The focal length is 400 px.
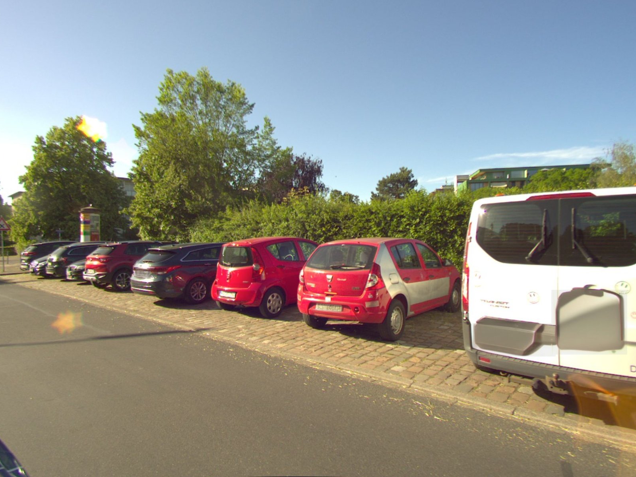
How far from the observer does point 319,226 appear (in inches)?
564

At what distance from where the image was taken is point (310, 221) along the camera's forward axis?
1455 centimetres

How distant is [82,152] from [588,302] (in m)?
57.5

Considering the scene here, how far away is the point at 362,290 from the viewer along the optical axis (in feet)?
18.9

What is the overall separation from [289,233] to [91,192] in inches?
1719

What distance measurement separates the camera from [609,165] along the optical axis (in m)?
55.4

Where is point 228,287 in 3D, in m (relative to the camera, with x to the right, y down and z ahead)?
(-1.81, 0.96, 7.91)

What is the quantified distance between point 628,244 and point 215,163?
18123 millimetres

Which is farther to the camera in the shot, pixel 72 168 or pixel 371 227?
pixel 72 168

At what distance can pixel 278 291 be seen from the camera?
26.7 ft

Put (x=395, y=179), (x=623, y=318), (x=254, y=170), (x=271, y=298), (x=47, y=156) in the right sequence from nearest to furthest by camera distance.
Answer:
(x=623, y=318), (x=271, y=298), (x=254, y=170), (x=47, y=156), (x=395, y=179)

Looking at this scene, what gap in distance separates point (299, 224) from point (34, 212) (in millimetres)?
45933

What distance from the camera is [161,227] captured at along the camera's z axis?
21933mm

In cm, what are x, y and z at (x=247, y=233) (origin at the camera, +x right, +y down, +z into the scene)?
(-306, -19, 1692)

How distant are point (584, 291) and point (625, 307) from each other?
291 mm

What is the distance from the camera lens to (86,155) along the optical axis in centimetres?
5011

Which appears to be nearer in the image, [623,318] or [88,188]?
[623,318]

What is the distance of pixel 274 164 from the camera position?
21.9m

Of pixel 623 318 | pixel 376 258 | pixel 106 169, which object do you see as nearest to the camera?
pixel 623 318

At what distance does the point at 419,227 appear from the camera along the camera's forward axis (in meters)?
12.2

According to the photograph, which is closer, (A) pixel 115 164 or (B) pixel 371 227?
(B) pixel 371 227

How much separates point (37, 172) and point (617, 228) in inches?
2308

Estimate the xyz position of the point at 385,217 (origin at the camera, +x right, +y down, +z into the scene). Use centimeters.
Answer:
(216, -67, 1284)
